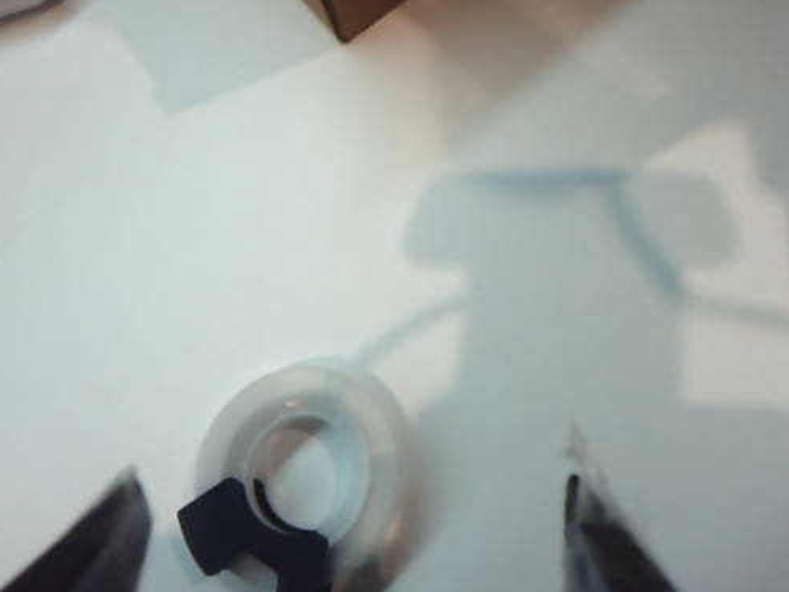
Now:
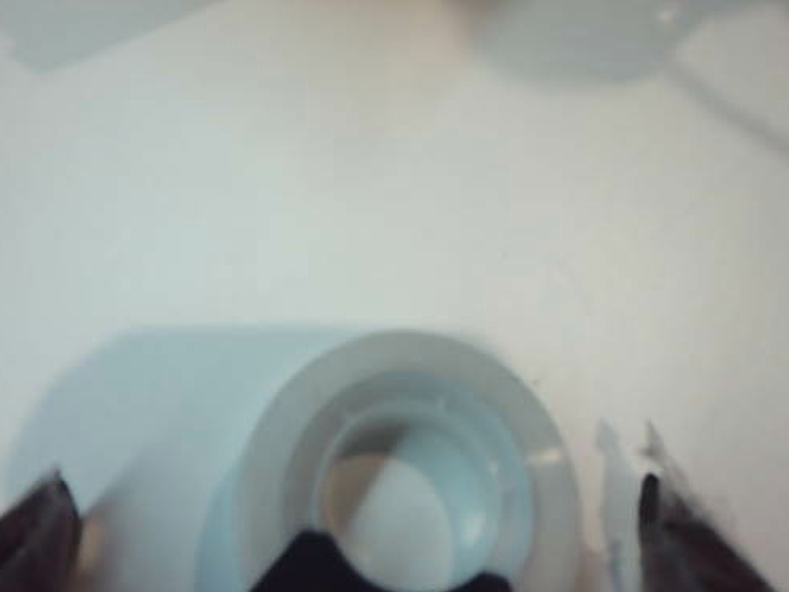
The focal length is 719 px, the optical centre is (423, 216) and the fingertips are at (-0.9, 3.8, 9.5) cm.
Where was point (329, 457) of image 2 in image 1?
[266, 432]
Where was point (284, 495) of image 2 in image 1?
[229, 453]
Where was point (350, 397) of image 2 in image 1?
[282, 401]
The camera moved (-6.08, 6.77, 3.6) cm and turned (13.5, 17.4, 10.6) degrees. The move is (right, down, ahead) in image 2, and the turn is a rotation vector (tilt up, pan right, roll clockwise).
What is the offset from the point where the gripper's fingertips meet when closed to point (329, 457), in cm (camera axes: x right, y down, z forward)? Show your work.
Same point in image 1: (266, 432)
Lens distortion: small
Without the rotation = (266, 432) rotated by (-13.5, -17.4, -10.6) degrees = (51, 734)
Disparity in x = 51 - 329 = -278 px
Pixels from centre = 51 - 423 = -372 px
Depth = (focal length * move right - pixels from centre * move ahead) / disparity = (719 * (-6.08) - (-372) * 3.6) / (-278) = (-4371.52 - (-1339.2)) / (-278) = -3032.32 / (-278) = 10.9 cm
Right of the camera = (x - centre x) * depth / focal length = (329 - 423) * 10.9 / 719 = -1.4 cm
Down from the camera = (y - centre y) * depth / focal length = (457 - 216) * 10.9 / 719 = 3.7 cm
Offset = (right, down, depth) - fingertips = (-1.4, 3.7, 10.9) - (-0.9, 3.8, 9.5) = (-0.5, -0.1, 1.4) cm
Between the fingers? maybe
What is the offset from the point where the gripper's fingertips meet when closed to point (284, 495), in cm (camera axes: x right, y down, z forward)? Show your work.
Same point in image 1: (229, 453)
Lens distortion: small
Without the rotation = (229, 453) rotated by (-13.5, -17.4, -10.6) degrees = (1, 782)
Disparity in y = 782 - 495 = 287 px
Pixels from centre = 782 - 216 = 566 px
Depth = (focal length * move down - pixels from centre * move ahead) / disparity = (719 * 6.77 - 566 * 3.6) / 287 = (4867.63 - 2037.6) / 287 = 2830.03 / 287 = 9.9 cm
Right of the camera = (x - centre x) * depth / focal length = (284 - 423) * 9.9 / 719 = -1.9 cm
Down from the camera = (y - centre y) * depth / focal length = (495 - 216) * 9.9 / 719 = 3.8 cm
Offset = (right, down, depth) - fingertips = (-1.9, 3.8, 9.9) - (-0.9, 3.8, 9.5) = (-1.0, 0.0, 0.4) cm
Between the fingers? yes
